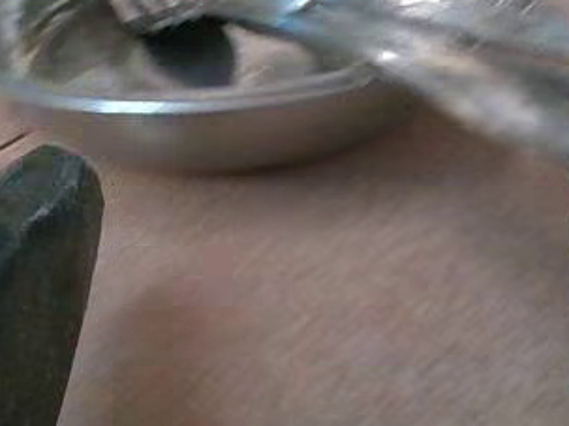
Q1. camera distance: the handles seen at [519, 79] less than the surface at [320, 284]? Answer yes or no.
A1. yes

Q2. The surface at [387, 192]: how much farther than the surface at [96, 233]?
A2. 3.4 cm

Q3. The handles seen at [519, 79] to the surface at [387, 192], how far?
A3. 4.4 cm

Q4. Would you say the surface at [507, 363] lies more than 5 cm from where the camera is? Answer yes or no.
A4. yes

